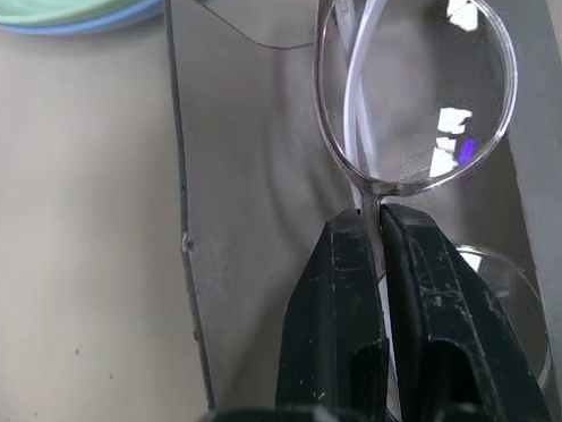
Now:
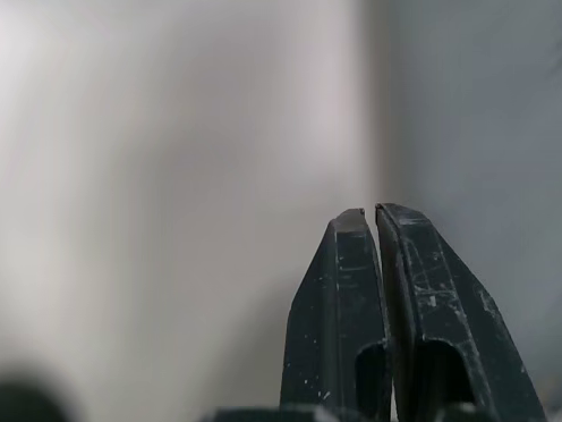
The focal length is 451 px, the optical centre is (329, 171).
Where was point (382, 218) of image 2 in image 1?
on the gripper
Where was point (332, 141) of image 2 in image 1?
hidden
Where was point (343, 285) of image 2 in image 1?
on the gripper
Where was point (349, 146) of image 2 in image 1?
hidden
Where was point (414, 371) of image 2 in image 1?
on the gripper
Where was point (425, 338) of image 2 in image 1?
on the gripper
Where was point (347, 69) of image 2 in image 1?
hidden
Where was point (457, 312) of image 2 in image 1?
on the gripper
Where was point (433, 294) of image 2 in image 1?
on the gripper
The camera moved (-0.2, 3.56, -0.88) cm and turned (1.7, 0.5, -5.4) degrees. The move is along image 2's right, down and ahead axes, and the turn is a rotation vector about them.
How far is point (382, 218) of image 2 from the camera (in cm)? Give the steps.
Match in image 1: it moves with the camera, so can't triangulate
Depth ~ 8.9 cm
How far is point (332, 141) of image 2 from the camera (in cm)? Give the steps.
Match in image 1: hidden, so can't triangulate
Depth ~ 15.6 cm
